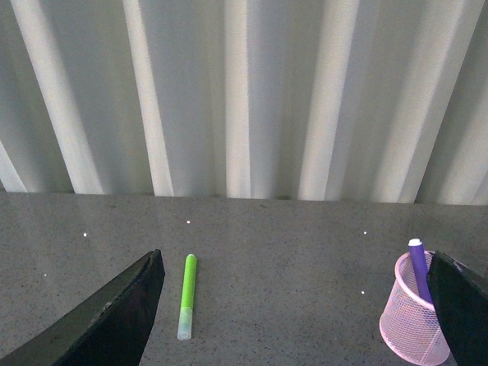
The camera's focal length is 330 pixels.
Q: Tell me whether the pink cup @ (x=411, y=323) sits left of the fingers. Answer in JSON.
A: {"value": false}
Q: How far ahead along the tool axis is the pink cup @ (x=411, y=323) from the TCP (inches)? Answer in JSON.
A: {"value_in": 6}
